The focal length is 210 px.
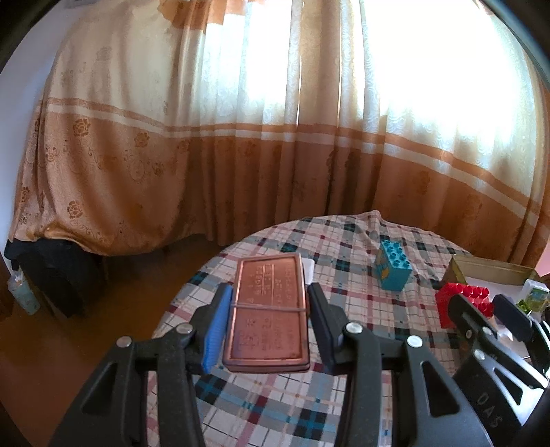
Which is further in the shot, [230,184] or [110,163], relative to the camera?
[230,184]

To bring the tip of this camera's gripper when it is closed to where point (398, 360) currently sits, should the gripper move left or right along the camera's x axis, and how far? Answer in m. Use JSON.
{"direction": "right", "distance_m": 0.050}

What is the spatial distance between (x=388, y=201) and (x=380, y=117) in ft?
0.838

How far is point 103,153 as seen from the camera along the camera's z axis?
61.3 cm

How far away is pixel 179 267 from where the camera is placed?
1.122 meters

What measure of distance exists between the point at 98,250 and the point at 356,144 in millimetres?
1093

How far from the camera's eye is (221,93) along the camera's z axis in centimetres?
84.3

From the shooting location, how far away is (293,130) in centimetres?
67.7

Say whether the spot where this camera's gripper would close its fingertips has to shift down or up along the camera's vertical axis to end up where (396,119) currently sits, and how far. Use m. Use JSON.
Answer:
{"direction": "up", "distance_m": 0.355}

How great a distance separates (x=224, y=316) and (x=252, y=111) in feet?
2.865

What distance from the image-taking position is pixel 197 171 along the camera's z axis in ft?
3.630

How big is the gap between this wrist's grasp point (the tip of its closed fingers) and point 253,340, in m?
0.042

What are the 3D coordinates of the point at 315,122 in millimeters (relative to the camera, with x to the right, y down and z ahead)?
(146, -357, 588)

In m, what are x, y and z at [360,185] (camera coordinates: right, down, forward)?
(0.288, -0.157, 0.602)

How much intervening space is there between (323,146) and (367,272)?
47.4 cm

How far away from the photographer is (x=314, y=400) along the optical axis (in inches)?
4.92

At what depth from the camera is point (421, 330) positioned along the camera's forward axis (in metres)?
0.174

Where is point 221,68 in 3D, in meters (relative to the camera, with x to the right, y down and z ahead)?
(-0.237, -0.828, 0.784)

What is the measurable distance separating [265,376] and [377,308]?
0.149 m

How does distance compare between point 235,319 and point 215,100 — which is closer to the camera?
point 235,319

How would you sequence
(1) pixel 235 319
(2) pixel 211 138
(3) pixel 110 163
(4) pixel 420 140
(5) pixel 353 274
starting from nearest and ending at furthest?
1. (1) pixel 235 319
2. (5) pixel 353 274
3. (4) pixel 420 140
4. (3) pixel 110 163
5. (2) pixel 211 138

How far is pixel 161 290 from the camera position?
0.968 m

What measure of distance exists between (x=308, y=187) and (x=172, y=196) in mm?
743

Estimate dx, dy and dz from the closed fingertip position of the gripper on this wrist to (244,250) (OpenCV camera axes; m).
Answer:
(-0.034, -0.015, 0.160)

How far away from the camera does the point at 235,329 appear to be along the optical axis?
0.097m

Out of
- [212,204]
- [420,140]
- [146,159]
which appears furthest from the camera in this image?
[212,204]
